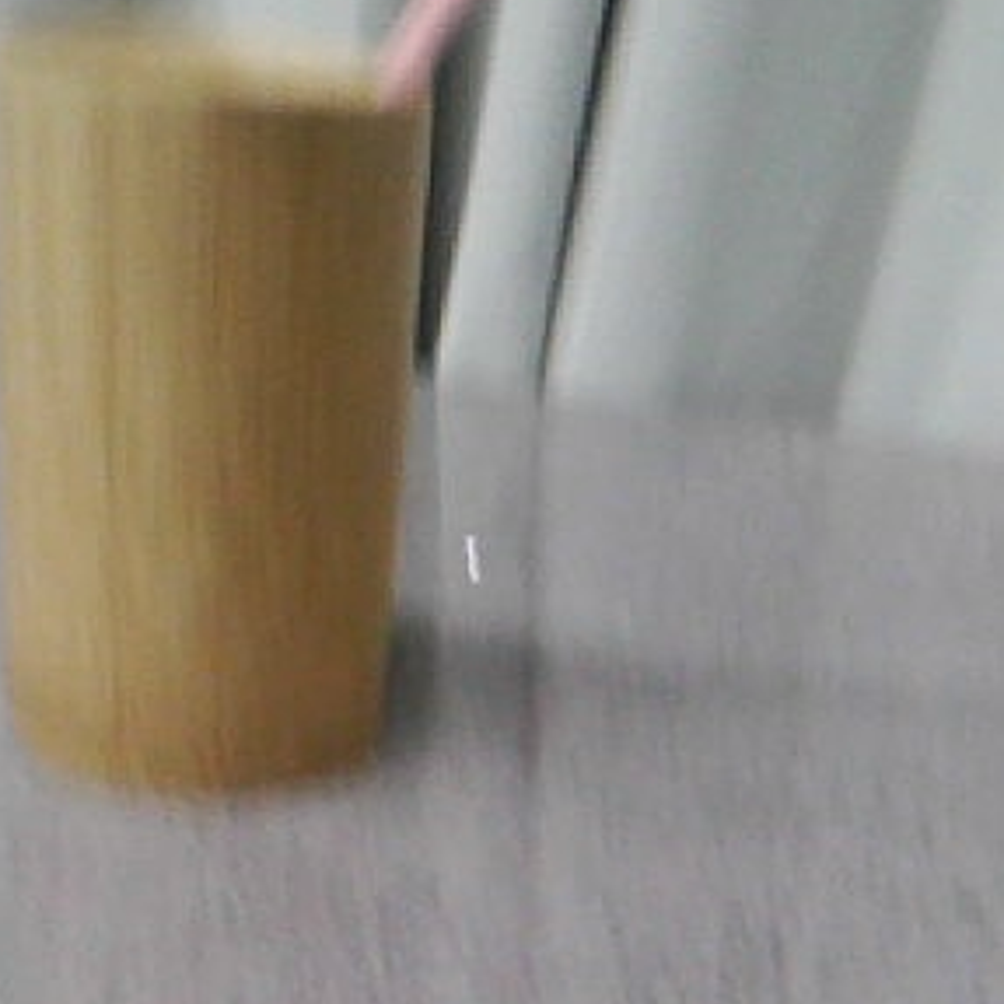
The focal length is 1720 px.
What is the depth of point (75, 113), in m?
0.285
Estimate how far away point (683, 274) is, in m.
0.662
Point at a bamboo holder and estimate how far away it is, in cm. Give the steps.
Position in the image: (204, 204)
Opposite edges: (1, 405), (404, 405)
Apparent size = 404 - 1 = 403 px
True size ≈ 7.4 cm
Depth = focal length × true size / apparent size = 1720 × 7.4 / 403 = 31.6 cm
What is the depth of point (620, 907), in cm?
32.4
